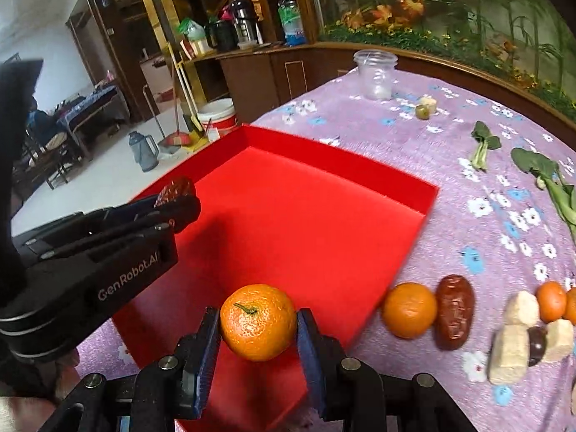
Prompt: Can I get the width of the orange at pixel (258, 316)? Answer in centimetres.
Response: 3.3 cm

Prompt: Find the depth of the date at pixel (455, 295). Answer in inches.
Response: 4.6 in

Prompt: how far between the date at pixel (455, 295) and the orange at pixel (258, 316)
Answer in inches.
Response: 4.7 in

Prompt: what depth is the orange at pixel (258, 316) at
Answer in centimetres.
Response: 10.3 cm

